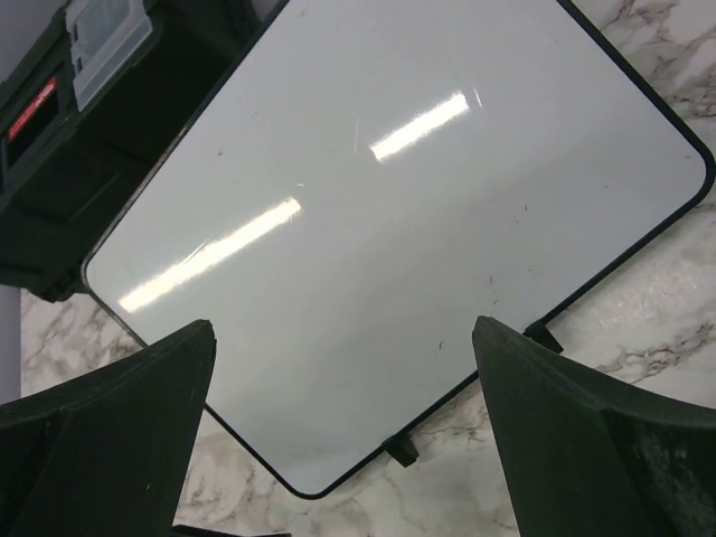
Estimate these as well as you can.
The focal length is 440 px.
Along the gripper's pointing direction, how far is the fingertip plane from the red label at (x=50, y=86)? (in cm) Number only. 32.6
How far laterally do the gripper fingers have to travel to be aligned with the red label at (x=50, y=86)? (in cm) left: 29.0
